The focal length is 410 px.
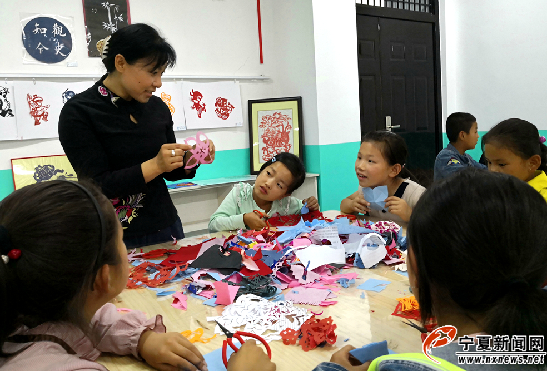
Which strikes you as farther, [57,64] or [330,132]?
[330,132]

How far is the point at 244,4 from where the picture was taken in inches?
162

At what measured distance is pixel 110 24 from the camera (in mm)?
3403

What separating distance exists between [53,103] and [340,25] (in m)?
2.69

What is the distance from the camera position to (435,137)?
17.0ft

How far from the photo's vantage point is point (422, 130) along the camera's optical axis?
504 cm

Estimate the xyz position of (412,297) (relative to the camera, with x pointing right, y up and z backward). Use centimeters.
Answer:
(35, -28, -102)

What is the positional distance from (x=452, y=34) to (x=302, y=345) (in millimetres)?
5404

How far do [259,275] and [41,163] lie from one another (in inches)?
103

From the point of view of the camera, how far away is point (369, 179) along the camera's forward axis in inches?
84.7

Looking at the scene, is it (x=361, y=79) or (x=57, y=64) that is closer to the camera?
(x=57, y=64)

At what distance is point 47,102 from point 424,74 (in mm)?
4110

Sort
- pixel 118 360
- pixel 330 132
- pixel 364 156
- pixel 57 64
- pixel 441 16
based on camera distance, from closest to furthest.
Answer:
1. pixel 118 360
2. pixel 364 156
3. pixel 57 64
4. pixel 330 132
5. pixel 441 16

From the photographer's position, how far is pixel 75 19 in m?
3.26

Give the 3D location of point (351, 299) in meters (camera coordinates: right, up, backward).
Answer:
(0.20, -0.30, -1.06)

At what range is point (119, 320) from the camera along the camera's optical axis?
0.90 meters

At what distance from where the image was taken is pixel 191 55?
3.84m

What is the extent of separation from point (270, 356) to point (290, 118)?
349 cm

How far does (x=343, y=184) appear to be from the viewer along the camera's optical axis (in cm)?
416

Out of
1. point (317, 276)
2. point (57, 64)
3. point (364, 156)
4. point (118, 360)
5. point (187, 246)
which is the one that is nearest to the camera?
point (118, 360)

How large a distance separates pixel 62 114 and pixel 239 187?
1.01 metres

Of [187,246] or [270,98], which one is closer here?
[187,246]

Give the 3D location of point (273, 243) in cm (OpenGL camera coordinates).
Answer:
(0, -22, -152)
